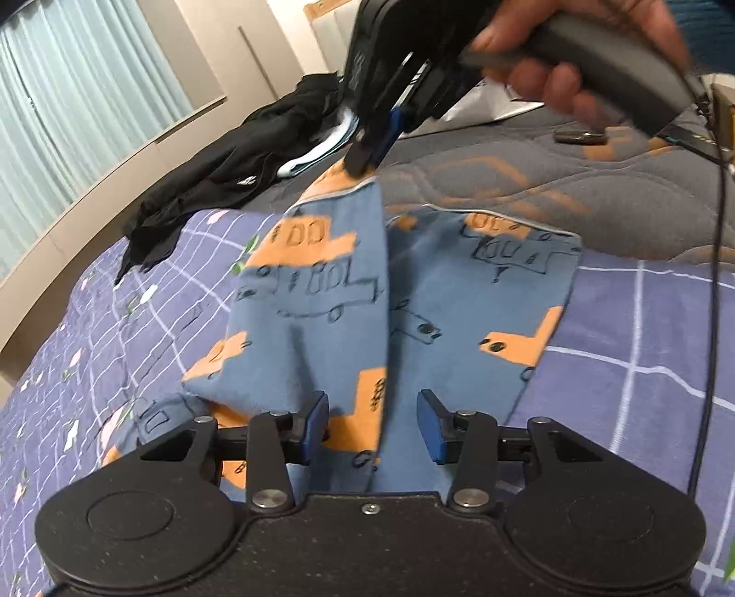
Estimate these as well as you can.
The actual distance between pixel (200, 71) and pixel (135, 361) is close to 1898 millimetres.
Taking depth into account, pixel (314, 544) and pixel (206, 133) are 1899 millimetres apart.
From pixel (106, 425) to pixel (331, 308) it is 277 millimetres.
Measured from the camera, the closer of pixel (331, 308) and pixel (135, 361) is pixel (331, 308).
